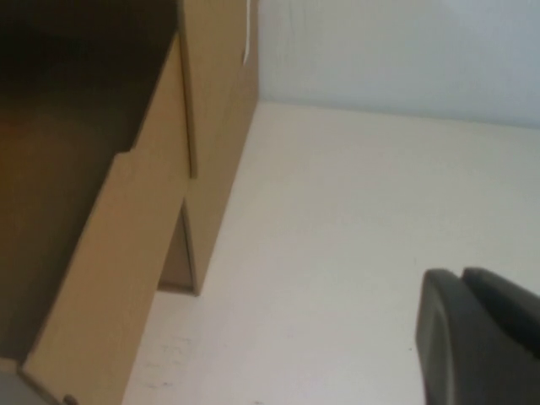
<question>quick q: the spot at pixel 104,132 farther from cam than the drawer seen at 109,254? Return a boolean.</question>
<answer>true</answer>
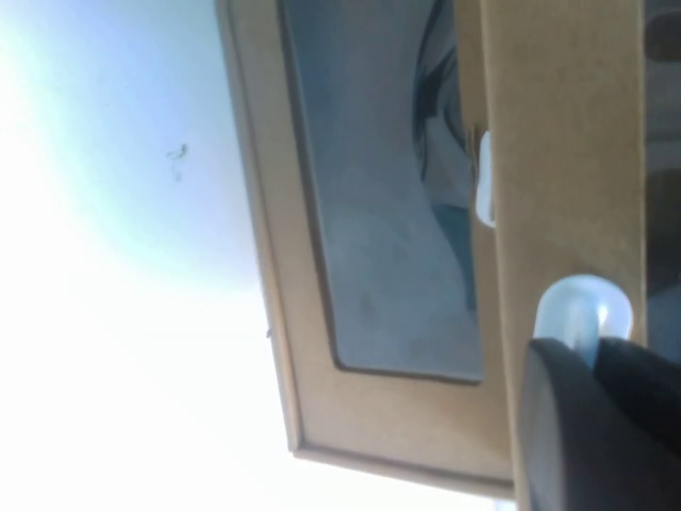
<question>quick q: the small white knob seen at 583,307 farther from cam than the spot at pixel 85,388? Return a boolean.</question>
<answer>false</answer>
